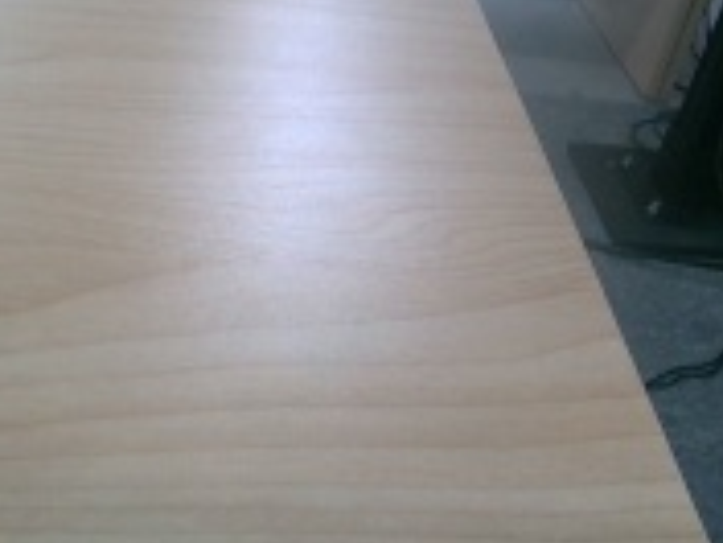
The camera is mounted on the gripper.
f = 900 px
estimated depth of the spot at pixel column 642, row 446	178 mm
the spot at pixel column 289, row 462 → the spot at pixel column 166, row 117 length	126 mm
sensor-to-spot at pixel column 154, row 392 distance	171 mm
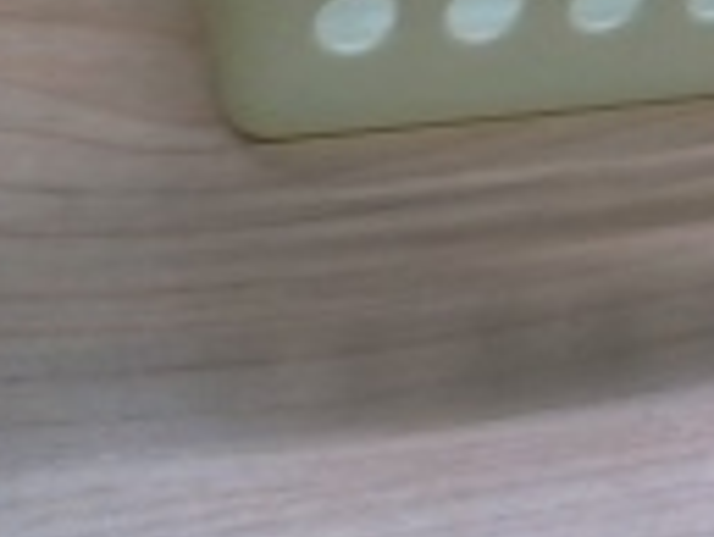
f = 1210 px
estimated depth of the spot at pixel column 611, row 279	143 mm
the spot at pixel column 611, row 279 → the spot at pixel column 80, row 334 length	62 mm
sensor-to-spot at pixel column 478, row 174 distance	151 mm
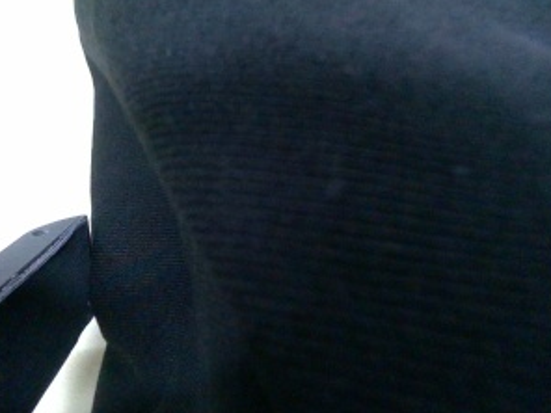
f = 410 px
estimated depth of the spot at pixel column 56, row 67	124 mm
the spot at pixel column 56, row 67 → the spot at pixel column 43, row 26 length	16 mm
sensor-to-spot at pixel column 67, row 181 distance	113 mm
